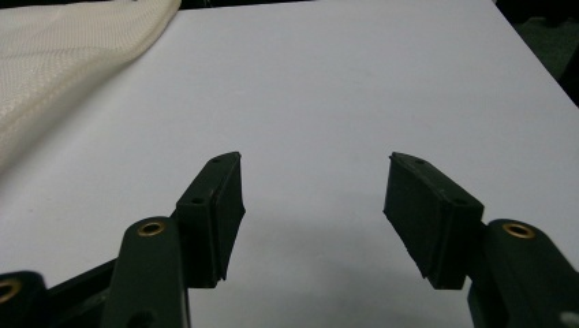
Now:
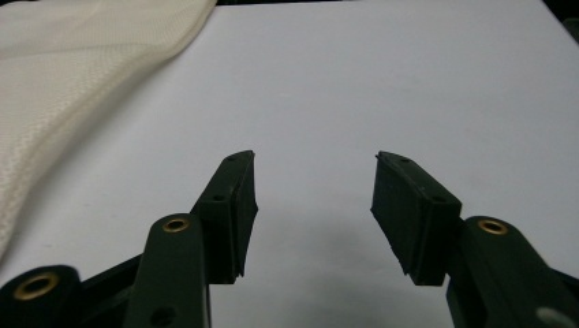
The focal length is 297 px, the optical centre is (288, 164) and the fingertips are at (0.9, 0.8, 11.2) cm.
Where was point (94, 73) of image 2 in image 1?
[42, 76]
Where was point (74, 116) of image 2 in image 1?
[18, 121]
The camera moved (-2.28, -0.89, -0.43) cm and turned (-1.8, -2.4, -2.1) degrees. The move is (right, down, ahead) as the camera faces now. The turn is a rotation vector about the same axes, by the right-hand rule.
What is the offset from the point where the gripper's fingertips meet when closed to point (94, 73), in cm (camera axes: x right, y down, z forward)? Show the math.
In image 1: (42, 76)
Lens distortion: small
With the camera's turn undone = (42, 76) rotated by (1.8, 2.4, 2.1) degrees = (63, 60)
Shift in x = 63 - 94 = -31 px
Pixels from centre = 63 - 288 = -225 px
Depth = (focal length * move right - pixels from centre * move ahead) / shift = (297 * (-2.28) - (-225) * (-0.43)) / (-31) = (-677.16 - 96.75) / (-31) = -773.91 / (-31) = 25.0 cm
Right of the camera ~ -16.4 cm
Down from the camera ~ -7.8 cm
From the fingertips = (right, down, depth) - fingertips = (-16.4, -7.8, 25.0) - (0.9, 0.8, 11.2) = (-17.3, -8.6, 13.8) cm
Between the fingers? no
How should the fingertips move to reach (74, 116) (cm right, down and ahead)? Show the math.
In image 1: (18, 121)
Lens distortion: small
With the camera's turn undone = (18, 121) rotated by (1.8, 2.4, 2.1) degrees = (40, 104)
Shift in x = 40 - 74 = -34 px
Pixels from centre = 40 - 288 = -248 px
Depth = (focal length * move right - pixels from centre * move ahead) / shift = (297 * (-2.28) - (-248) * (-0.43)) / (-34) = (-677.16 - 106.64) / (-34) = -783.8 / (-34) = 23.1 cm
Right of the camera ~ -16.8 cm
Down from the camera ~ -3.8 cm
From the fingertips = (right, down, depth) - fingertips = (-16.8, -3.8, 23.1) - (0.9, 0.8, 11.2) = (-17.7, -4.6, 11.9) cm
Between the fingers? no
